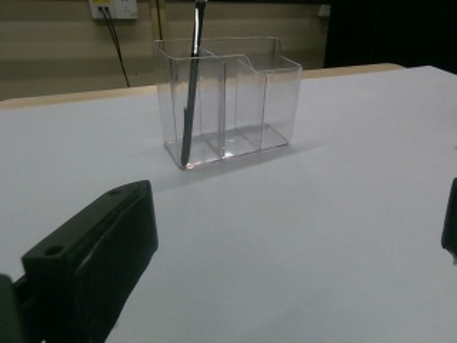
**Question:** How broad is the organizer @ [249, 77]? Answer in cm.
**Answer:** 12.9 cm, roughly.

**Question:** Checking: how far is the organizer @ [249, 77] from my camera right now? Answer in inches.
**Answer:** The organizer @ [249, 77] sits about 10.6 in away.

